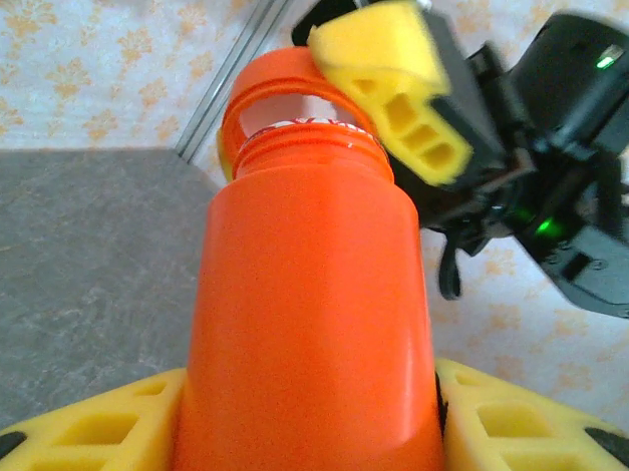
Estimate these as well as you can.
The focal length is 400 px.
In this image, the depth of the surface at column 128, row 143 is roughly 62.7 centimeters.
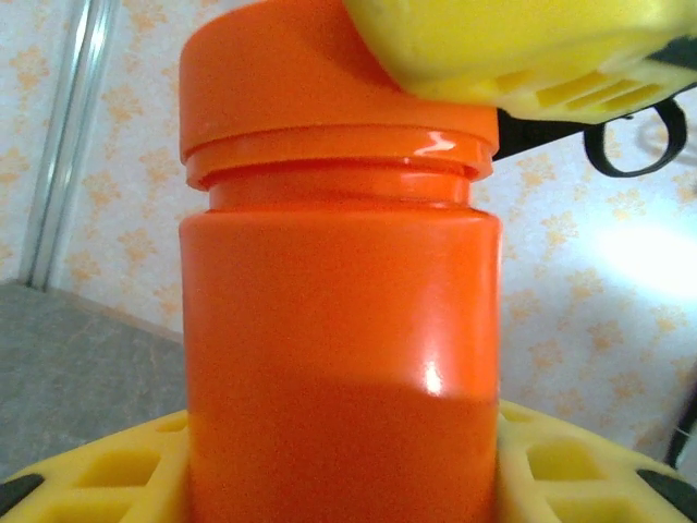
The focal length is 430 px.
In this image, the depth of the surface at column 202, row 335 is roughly 5.9 centimeters.
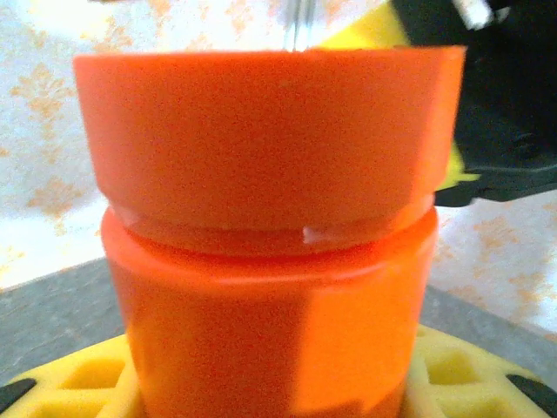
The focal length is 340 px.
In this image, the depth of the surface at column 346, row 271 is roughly 4.6 centimeters.
